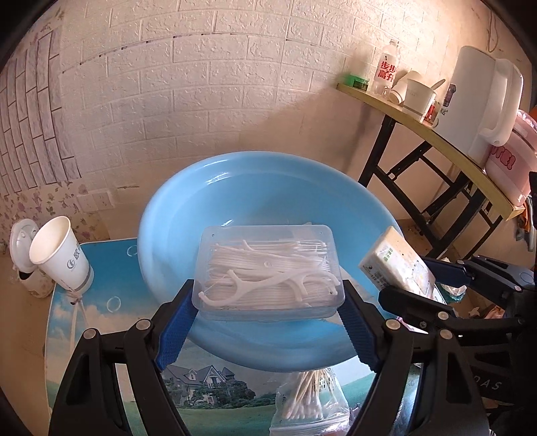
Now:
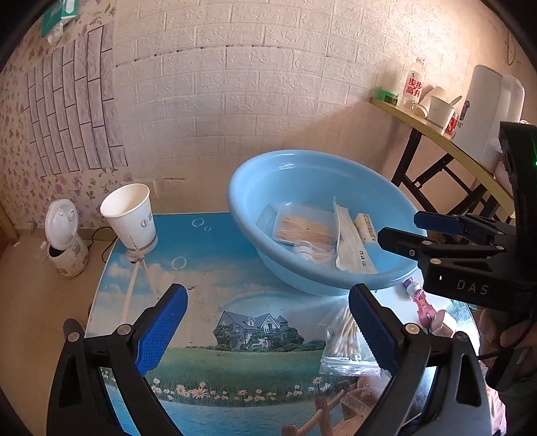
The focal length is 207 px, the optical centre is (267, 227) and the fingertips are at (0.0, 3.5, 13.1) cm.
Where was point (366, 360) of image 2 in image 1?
[329, 418]
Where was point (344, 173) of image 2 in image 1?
[301, 176]
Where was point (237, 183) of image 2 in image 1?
[152, 212]
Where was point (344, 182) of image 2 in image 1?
[300, 187]
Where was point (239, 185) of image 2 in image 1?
[154, 214]
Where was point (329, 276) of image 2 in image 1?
[250, 357]
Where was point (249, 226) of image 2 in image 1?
[149, 278]
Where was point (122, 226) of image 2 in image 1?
[50, 270]
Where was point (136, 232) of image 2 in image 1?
[65, 275]
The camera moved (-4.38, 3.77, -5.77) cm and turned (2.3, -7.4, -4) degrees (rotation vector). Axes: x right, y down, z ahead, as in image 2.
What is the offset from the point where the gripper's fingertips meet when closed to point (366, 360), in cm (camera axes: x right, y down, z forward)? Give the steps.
Match in image 1: (329, 418)
Lens distortion: too large to triangulate
Depth ~ 15.4 cm
Right of the camera ~ 9.6 cm
Down from the camera ~ 13.0 cm
Offset = (right, down, depth) - fingertips = (9.6, 13.0, 15.4) - (0.0, 3.5, 13.1) = (9.6, 9.5, 2.3) cm
Between the fingers? no
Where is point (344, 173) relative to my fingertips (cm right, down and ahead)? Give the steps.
Match in image 1: (301, 176)
Lens distortion: too large to triangulate
Depth ~ 32.5 cm
Right of the camera ~ 13.0 cm
Down from the camera ~ -9.1 cm
Offset = (right, down, depth) - fingertips = (13.0, -9.1, 32.5) - (0.0, 3.5, 13.1) = (13.0, -12.6, 19.4) cm
Between the fingers? no
